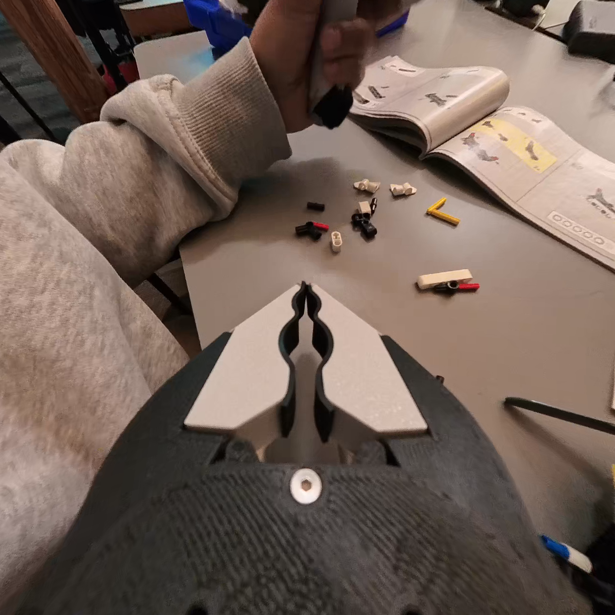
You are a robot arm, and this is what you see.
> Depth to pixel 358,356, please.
8.5 centimeters.
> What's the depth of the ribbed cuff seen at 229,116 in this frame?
18.8 centimeters.
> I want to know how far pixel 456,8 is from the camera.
45.1 centimeters.
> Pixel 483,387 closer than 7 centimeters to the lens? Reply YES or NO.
NO.
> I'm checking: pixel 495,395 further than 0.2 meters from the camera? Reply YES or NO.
NO.
